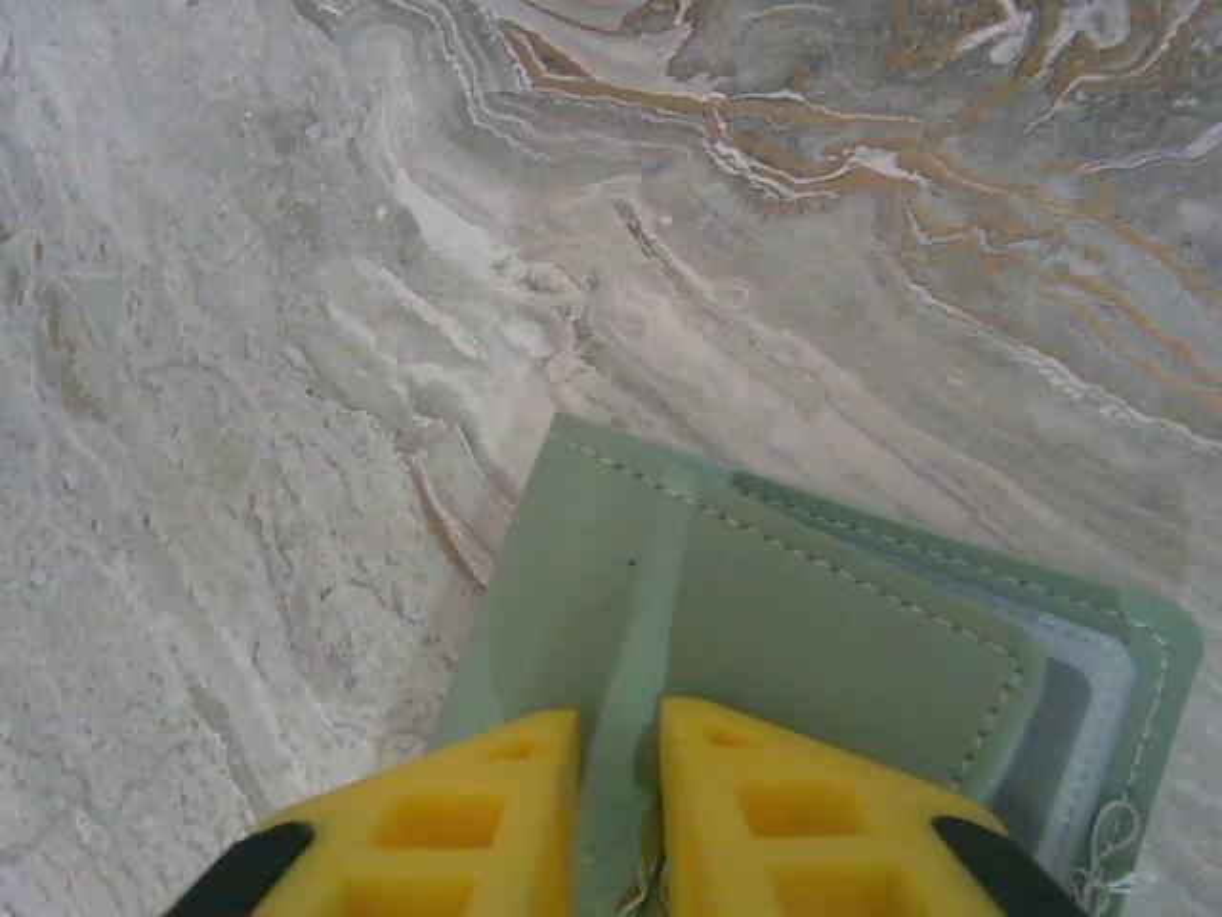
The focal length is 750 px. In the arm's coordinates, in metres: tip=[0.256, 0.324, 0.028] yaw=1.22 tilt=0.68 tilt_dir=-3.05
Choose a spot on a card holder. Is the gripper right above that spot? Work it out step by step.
Card holder: pixel (764, 612)
Spot straight below the gripper: (622, 741)
Error right in the picture ≈ 0.019 m
Error up in the picture ≈ 0.016 m
Picture right, in the arm's axes = (cos(yaw), sin(yaw)) = (cos(1.22), sin(1.22)) = (0.344, 0.939)
Picture up, in the arm's axes = (-sin(yaw), cos(yaw)) = (-0.939, 0.344)
Move = error right × picture right + error up × picture up = 0.019 × (0.344, 0.939) + 0.016 × (-0.939, 0.344) = (-0.008, 0.023) m
Target = tip + move = (0.256, 0.324) + (-0.008, 0.023) = (0.248, 0.347) m
Length of the move = √((-0.008)² + 0.023²) = 0.024 m
Lined up (within 0.02 m)? 0.024 ≥ 0.02, so no
